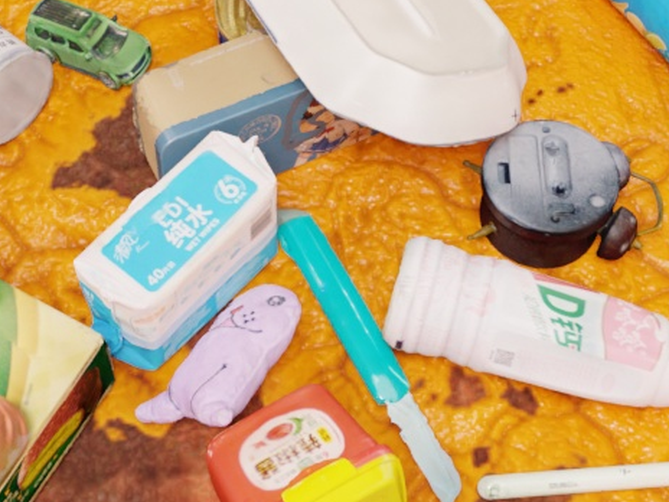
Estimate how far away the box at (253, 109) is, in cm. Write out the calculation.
Edge pixels: (132, 91), (370, 133)
Real span ≈ 15.3 cm
Span in the image = √((370 − 132)² + (133 − 91)²) = 242 px
Focal length ≈ 1320 px
Distance = focal length × real span ÷ span in the image = 1320 × 15.3 ÷ 242 = 83.5 cm
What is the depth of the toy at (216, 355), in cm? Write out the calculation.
Edge pixels: (287, 288), (169, 423)
Real span ≈ 10.3 cm
Span in the image = √((287 − 169)² + (423 − 288)²) = 179 px
Distance = focal length × real span ÷ span in the image = 1320 × 10.3 ÷ 179 = 76.0 cm
